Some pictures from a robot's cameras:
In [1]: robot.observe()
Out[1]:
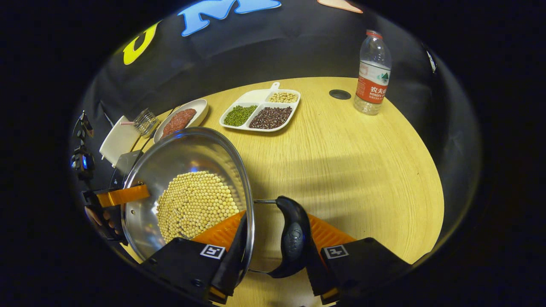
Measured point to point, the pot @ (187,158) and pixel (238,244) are 0.178 metres apart.
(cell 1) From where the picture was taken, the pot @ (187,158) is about 0.193 metres away.
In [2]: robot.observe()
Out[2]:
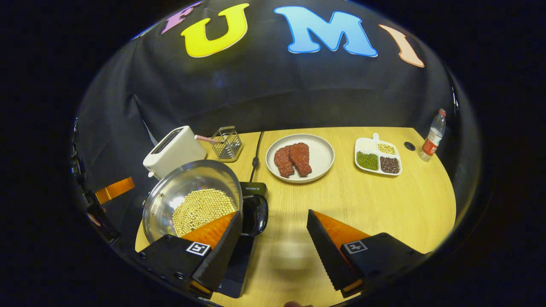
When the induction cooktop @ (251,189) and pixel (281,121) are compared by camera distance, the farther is pixel (281,121).
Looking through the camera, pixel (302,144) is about 0.428 metres away.
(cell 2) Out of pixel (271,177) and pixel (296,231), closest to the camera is pixel (296,231).
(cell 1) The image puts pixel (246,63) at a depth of 0.347 metres.
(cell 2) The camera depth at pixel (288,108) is 0.506 metres.
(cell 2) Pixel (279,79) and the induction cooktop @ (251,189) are 0.424 metres apart.
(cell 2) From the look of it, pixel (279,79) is 0.417 metres from the camera.
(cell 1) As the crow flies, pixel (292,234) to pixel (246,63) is 0.505 metres.
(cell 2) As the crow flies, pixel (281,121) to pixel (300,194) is 0.357 metres.
